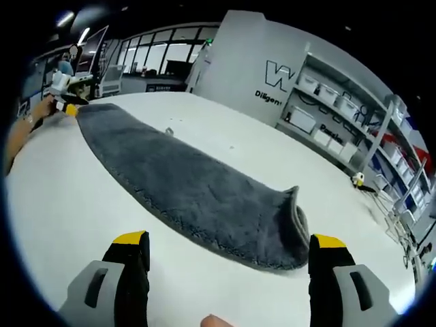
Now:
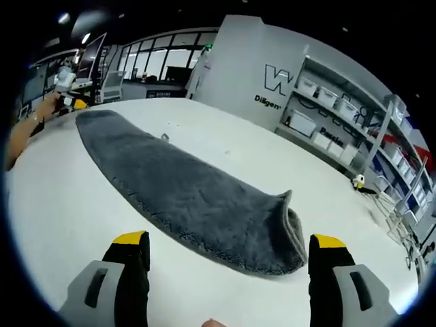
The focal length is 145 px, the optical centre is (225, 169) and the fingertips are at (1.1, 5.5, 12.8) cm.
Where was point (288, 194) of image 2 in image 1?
[295, 189]
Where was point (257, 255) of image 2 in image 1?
[269, 250]
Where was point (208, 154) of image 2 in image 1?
[212, 150]
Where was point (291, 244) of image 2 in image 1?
[300, 239]
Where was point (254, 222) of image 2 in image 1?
[264, 218]
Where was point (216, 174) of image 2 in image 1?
[224, 169]
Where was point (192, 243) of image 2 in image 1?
[205, 241]
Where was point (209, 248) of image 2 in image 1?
[222, 246]
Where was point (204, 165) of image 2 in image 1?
[211, 161]
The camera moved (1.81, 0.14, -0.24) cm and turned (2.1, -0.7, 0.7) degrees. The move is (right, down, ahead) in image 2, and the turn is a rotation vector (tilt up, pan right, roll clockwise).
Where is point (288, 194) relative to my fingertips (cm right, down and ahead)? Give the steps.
Same point in image 1: (295, 189)
Lens distortion: too large to triangulate
Depth: about 24.2 cm
Right of the camera: about 11.5 cm
Down from the camera: about 4.5 cm
From the fingertips = (right, down, depth) - fingertips = (11.5, 4.5, 24.2) - (1.1, 5.5, 12.8) = (10.4, -1.0, 11.4) cm
Between the fingers? no
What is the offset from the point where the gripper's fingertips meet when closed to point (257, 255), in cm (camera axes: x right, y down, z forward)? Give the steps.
Same point in image 1: (269, 250)
Lens distortion: too large to triangulate
Depth: about 15.7 cm
Right of the camera: about 4.1 cm
Down from the camera: about 10.9 cm
From the fingertips = (right, down, depth) - fingertips = (4.1, 10.9, 15.7) - (1.1, 5.5, 12.8) = (3.0, 5.4, 2.9) cm
Between the fingers? no
